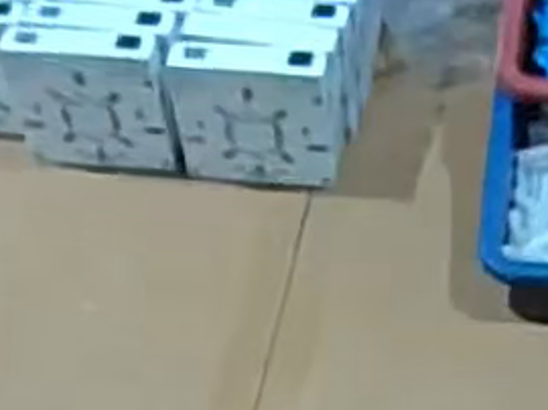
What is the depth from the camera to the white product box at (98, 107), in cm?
69.6
